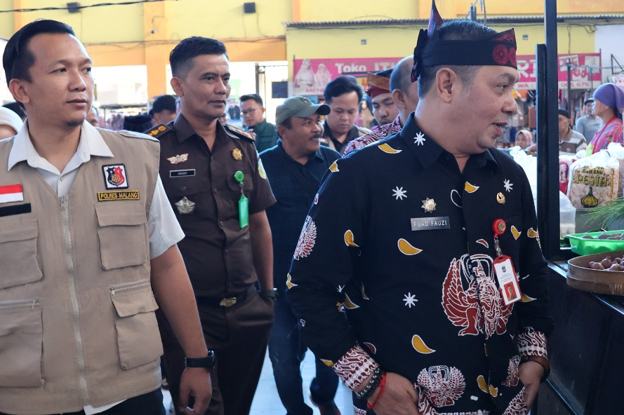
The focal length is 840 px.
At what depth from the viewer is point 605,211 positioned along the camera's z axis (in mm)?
4049

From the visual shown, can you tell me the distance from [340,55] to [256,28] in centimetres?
319

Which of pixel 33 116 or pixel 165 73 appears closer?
pixel 33 116

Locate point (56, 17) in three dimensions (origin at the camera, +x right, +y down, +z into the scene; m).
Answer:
(-6.84, -5.13, 23.03)

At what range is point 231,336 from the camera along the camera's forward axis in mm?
3391

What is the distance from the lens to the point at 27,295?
2.30 metres

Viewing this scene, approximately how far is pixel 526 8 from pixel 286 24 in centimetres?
660

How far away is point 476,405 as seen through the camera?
6.83 ft

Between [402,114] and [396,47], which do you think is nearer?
[402,114]

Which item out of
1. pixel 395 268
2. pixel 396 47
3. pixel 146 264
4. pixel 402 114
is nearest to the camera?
pixel 395 268

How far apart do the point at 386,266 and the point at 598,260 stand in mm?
1230

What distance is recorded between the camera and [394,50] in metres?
21.6

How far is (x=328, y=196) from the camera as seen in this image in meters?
2.13

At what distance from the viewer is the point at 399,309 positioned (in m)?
2.08

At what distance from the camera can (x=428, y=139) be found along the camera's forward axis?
2144 mm

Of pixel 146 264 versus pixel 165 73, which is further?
pixel 165 73

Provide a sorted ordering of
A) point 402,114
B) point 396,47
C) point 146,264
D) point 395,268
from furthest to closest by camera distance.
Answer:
point 396,47, point 402,114, point 146,264, point 395,268

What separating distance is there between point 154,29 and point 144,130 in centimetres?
1900

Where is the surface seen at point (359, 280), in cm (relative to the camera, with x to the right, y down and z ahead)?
(12, 19, 219)

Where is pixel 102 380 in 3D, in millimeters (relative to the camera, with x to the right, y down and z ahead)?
(-567, 472, 2344)

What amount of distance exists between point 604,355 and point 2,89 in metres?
20.4

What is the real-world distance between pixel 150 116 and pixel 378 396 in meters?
4.48

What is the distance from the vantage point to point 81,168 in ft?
7.86
